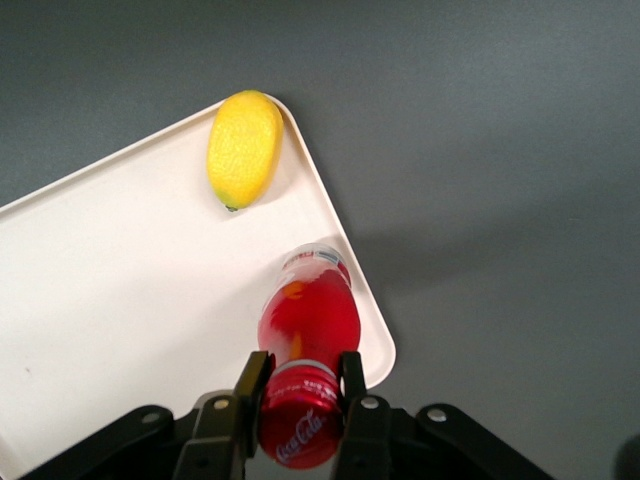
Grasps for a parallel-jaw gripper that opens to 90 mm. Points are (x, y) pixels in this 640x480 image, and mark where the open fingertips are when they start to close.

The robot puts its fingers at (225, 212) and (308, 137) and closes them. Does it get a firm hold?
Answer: No

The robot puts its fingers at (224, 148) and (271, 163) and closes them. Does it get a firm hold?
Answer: No

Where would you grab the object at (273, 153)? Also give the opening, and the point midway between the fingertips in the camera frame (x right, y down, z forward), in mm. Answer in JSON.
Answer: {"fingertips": [[201, 143], [293, 168]], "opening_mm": 70, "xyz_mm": [-57, -63, 286]}

